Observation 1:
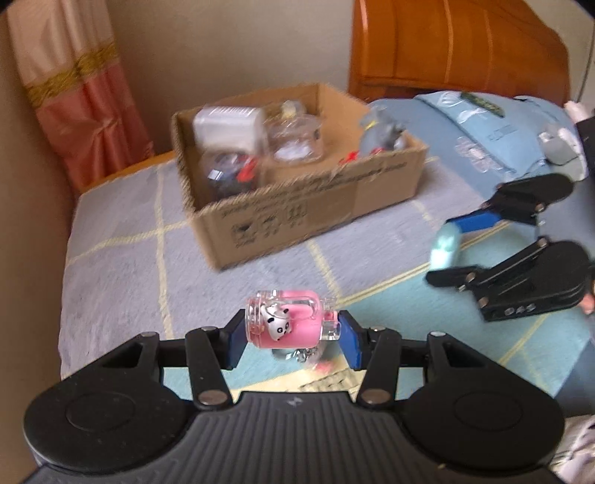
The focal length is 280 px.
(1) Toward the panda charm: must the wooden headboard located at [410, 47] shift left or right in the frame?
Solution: left
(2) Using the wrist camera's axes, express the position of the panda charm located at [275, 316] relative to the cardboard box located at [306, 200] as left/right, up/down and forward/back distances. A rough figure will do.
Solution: 0.02 m left; 0.08 m down; 0.11 m back
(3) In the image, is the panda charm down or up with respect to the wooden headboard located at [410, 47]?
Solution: down
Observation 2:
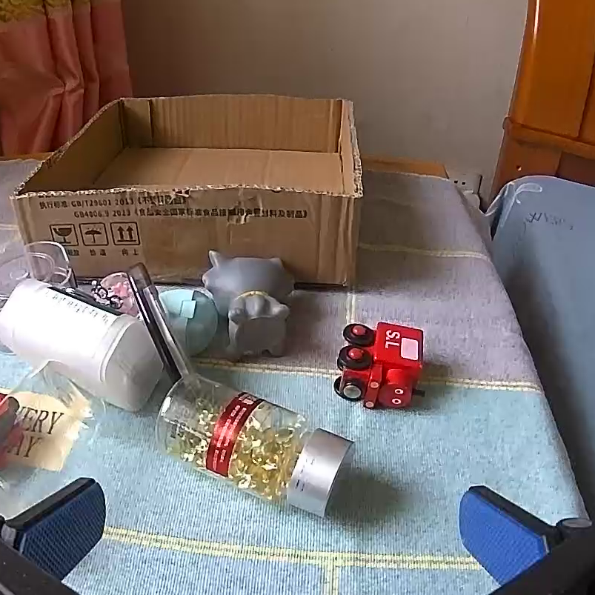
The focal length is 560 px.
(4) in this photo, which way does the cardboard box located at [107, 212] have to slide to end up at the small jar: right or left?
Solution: right
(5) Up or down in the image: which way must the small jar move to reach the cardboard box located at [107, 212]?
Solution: up
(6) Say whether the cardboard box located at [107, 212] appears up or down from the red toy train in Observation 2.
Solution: up
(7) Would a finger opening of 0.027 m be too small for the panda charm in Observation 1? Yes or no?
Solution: no
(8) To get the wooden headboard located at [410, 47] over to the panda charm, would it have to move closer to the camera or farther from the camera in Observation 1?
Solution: closer
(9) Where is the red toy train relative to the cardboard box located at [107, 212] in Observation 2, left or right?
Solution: right
